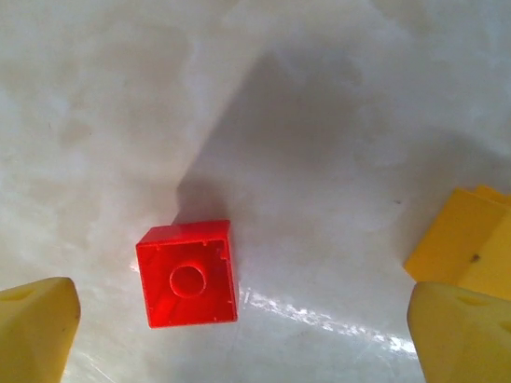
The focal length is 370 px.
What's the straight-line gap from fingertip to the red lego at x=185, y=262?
~3.9cm.
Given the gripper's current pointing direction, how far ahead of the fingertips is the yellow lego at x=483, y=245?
~2.2cm.
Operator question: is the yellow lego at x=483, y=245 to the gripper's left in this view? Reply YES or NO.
NO.
